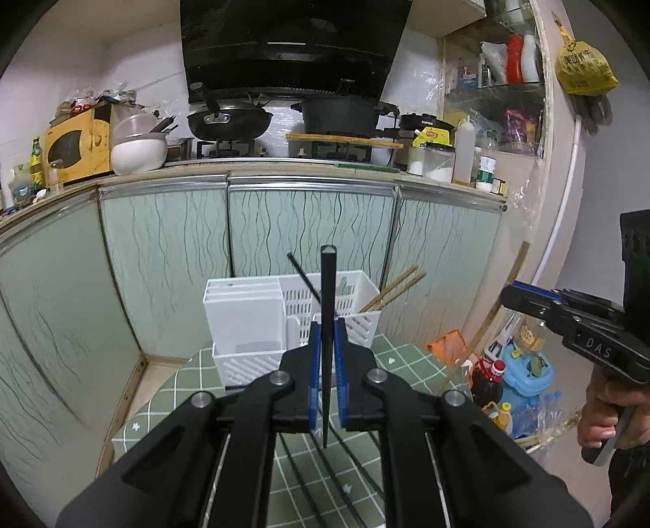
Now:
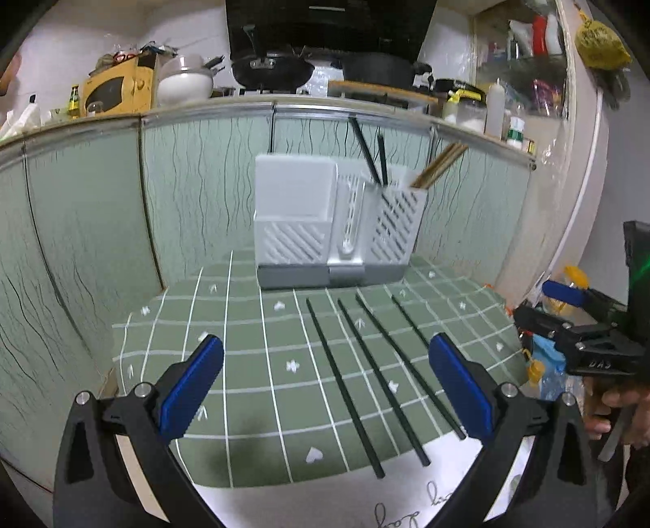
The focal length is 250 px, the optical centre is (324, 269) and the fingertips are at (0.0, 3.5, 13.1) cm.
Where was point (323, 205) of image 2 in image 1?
[275, 331]
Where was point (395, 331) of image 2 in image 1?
[350, 437]
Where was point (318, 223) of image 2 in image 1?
[272, 354]
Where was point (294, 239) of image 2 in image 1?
[252, 366]
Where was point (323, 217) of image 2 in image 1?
[277, 339]
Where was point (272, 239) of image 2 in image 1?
[233, 369]
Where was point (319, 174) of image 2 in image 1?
[267, 310]
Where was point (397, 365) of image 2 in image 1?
[352, 470]
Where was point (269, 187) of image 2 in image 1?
[221, 323]
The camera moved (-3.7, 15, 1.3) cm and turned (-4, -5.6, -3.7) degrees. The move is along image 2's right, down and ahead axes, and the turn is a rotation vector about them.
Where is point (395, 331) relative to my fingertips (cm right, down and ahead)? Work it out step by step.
Same point in image 1: (350, 437)
Lens distortion: too large to triangulate
Depth ≈ 31.0 cm
Right of the camera ≈ 9.3 cm
Down from the camera ≈ 8.1 cm
Offset = (right, down, depth) − fingertips = (9.3, 8.1, 31.0) − (0.0, 3.5, 13.1) = (9.3, 4.6, 17.9) cm
Between the fingers? no
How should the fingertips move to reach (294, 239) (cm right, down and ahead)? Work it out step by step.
Same point in image 1: (252, 366)
Lens distortion: too large to triangulate
Depth ≈ 33.2 cm
Right of the camera = (x − centre x) × depth ÷ focal length = (294 − 324) × 33.2 ÷ 250 = -4.0 cm
Down from the camera = (y − centre y) × depth ÷ focal length = (239 − 269) × 33.2 ÷ 250 = -4.0 cm
Offset = (right, down, depth) − fingertips = (-4.0, -4.0, 33.2) − (0.0, 3.5, 13.1) = (-4.0, -7.5, 20.1) cm
Between the fingers? no
